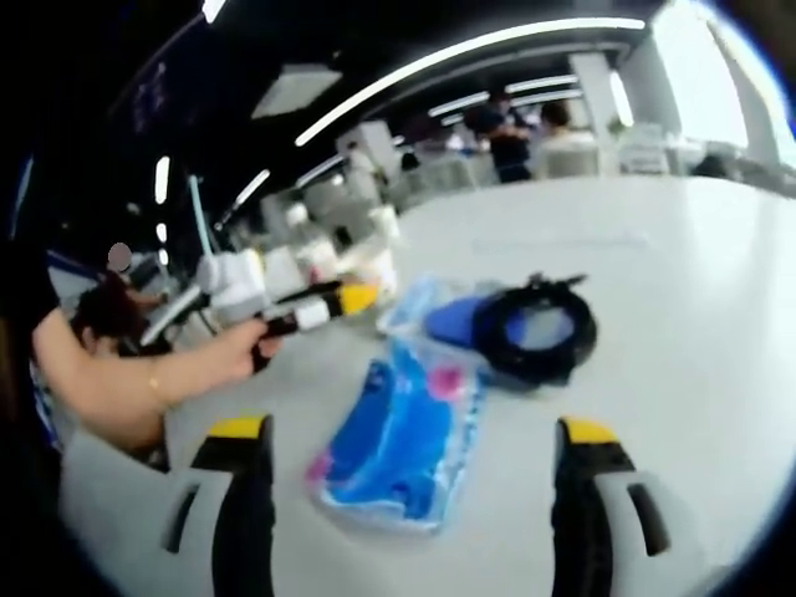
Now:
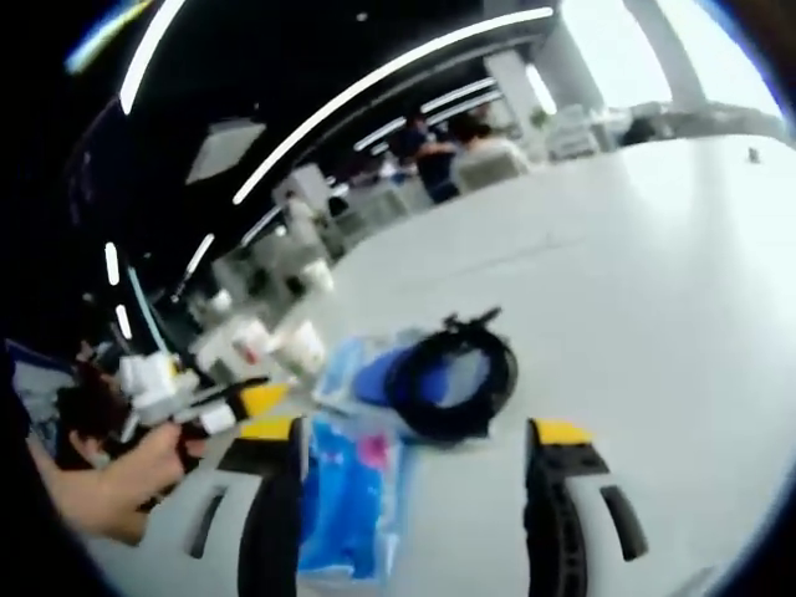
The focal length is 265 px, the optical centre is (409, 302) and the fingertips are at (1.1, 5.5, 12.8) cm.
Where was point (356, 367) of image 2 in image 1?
[427, 307]
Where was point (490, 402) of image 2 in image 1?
[572, 354]
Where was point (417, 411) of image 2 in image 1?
[499, 348]
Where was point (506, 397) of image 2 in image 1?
[589, 352]
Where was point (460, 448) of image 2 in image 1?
[533, 396]
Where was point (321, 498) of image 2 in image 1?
[387, 422]
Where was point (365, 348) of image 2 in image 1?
[438, 291]
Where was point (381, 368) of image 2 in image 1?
[459, 309]
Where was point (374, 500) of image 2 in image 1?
[440, 435]
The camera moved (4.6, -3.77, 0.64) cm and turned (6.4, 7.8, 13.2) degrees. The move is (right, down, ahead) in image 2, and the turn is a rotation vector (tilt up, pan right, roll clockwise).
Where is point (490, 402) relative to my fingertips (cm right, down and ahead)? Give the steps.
Match in image 1: (572, 354)
Lens distortion: too large to triangulate
Estimated depth ≈ 15.9 cm
Right of the camera ≈ 5.3 cm
Down from the camera ≈ 6.5 cm
From the fingertips = (right, down, depth) - fingertips = (5.3, 6.5, 15.9) - (1.1, 5.5, 12.8) = (4.2, 1.0, 3.1) cm
Would closing now pinch that exact spot? no
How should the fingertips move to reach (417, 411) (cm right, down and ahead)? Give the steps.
Match in image 1: (499, 348)
Lens distortion: too large to triangulate
Estimated depth ≈ 18.3 cm
Right of the camera ≈ 0.6 cm
Down from the camera ≈ 8.0 cm
From the fingertips = (right, down, depth) - fingertips = (0.6, 8.0, 18.3) - (1.1, 5.5, 12.8) = (-0.5, 2.5, 5.5) cm
Would closing now pinch that exact spot? no
